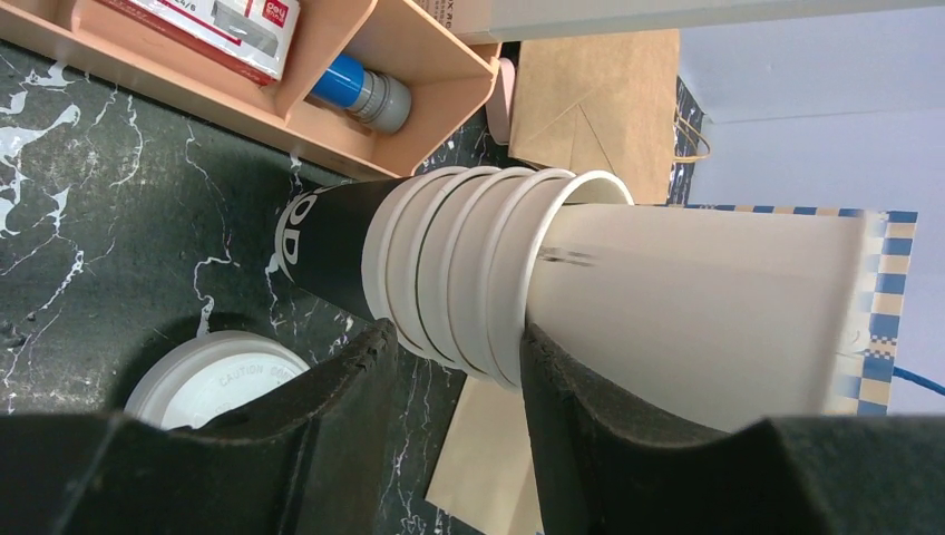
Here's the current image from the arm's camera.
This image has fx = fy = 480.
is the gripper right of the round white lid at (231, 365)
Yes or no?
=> yes
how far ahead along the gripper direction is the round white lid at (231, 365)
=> ~2.8 centimetres
